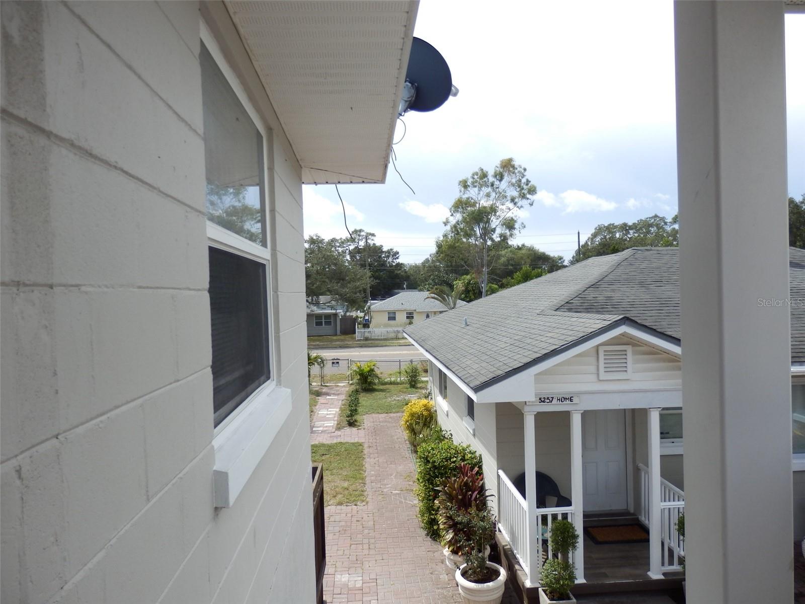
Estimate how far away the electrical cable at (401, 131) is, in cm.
360.0
